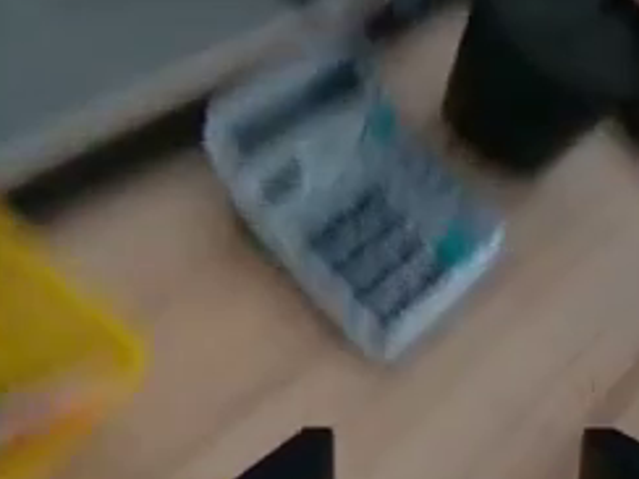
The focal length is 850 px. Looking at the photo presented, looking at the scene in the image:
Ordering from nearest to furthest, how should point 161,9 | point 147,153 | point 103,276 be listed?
point 103,276 < point 147,153 < point 161,9

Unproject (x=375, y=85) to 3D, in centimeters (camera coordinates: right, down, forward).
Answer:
(3.2, -8.5, 48.5)

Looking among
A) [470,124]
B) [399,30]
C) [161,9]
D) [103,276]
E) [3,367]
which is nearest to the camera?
[3,367]

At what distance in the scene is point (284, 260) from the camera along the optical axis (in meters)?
0.428

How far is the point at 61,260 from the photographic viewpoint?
40.4 cm

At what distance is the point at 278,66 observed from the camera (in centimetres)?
49.7

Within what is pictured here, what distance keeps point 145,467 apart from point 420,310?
15.7cm

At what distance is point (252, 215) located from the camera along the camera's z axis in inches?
16.52

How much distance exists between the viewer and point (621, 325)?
0.483 metres

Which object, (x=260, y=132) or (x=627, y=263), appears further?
(x=627, y=263)

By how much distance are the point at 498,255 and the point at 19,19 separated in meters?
1.310

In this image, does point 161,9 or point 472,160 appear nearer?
point 472,160

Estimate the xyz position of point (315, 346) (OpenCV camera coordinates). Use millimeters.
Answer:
(-1, 53, 417)

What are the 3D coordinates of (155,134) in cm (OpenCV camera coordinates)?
(-8.1, -5.2, 44.3)

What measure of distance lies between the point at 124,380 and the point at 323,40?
269 millimetres

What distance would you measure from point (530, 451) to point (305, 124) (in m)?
0.205

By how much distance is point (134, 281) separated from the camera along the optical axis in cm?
40.9

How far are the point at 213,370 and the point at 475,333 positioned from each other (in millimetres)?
144

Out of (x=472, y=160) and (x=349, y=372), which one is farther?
(x=472, y=160)

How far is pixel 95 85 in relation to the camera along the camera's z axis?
61.49 inches

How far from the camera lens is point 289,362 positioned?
408 mm

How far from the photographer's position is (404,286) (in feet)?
1.423

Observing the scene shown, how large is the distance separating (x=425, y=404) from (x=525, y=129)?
0.167 m
